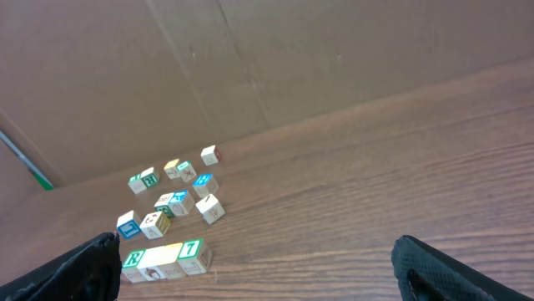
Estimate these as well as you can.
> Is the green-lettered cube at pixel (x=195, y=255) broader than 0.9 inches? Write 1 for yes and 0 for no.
1
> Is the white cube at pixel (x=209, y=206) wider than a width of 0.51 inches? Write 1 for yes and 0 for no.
1
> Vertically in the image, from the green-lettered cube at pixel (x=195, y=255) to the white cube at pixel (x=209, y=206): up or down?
up
